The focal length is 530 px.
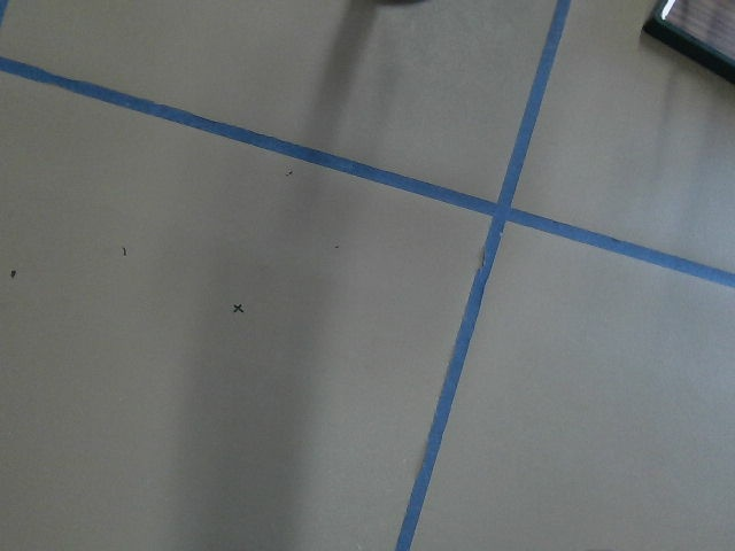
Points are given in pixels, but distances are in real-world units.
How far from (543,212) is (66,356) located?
36.6 cm

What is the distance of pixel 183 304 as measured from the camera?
0.389 metres

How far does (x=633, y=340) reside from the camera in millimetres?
394

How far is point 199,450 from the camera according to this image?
1.270ft

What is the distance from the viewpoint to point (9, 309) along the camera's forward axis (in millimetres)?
387

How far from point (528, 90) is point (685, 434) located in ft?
0.925

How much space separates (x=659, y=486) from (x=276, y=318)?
31.0 centimetres

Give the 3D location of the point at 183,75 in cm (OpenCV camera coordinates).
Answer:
(-13.7, -14.7, 39.3)

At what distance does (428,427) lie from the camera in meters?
0.390

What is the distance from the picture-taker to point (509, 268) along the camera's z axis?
394 mm

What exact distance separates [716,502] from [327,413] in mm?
296

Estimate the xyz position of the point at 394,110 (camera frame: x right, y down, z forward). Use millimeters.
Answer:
(19, -121, 395)

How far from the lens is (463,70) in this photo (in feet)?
1.301

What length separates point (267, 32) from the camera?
39.4 cm

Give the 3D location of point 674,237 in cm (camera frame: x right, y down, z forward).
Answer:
(22.9, -2.8, 39.7)

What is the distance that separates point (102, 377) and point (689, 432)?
0.434 m

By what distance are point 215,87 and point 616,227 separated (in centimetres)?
31.5

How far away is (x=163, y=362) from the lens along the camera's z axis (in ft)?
1.272
